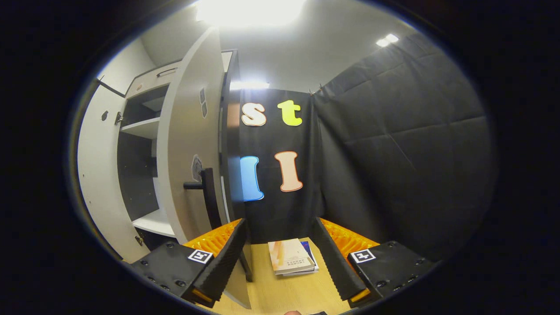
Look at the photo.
- Report the depth value at point (x=231, y=87).
- about 37.3 cm
- the depth at point (x=369, y=211)?
- about 62.7 cm
- I want to know how far point (x=372, y=180) is from the camera.
- about 63.4 cm
